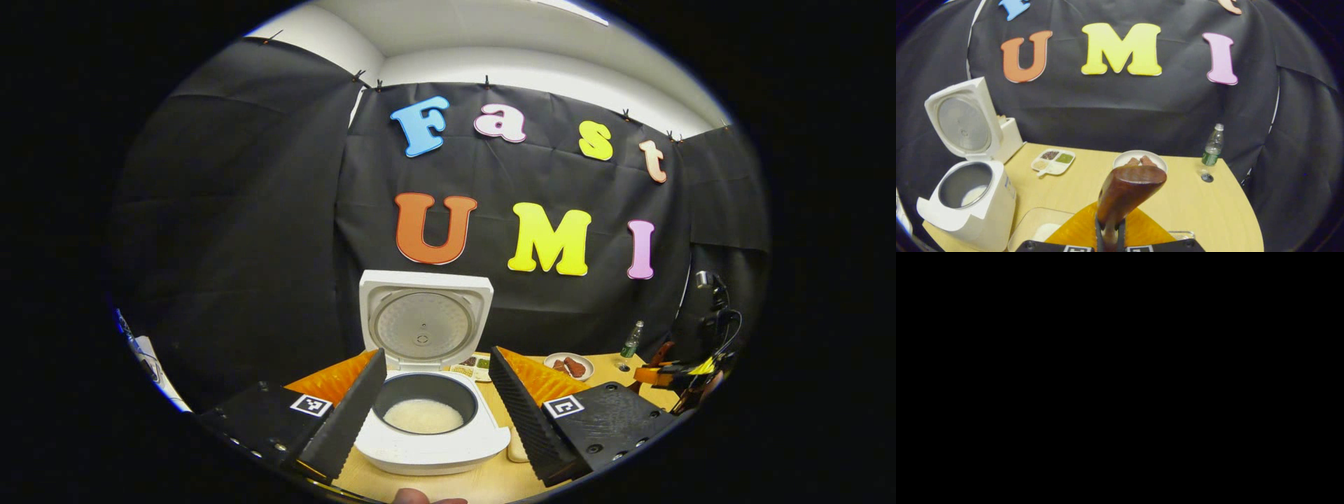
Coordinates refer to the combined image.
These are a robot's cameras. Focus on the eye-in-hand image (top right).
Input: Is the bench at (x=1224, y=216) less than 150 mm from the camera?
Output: no
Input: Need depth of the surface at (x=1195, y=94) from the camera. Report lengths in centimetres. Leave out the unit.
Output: 67.9
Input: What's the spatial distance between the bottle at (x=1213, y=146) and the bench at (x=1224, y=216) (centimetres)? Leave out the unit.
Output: 27.8
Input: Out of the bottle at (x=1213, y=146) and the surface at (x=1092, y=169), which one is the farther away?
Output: surface at (x=1092, y=169)
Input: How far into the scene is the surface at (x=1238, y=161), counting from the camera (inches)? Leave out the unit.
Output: 30.9
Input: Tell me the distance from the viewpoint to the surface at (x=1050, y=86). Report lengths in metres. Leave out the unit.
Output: 0.699
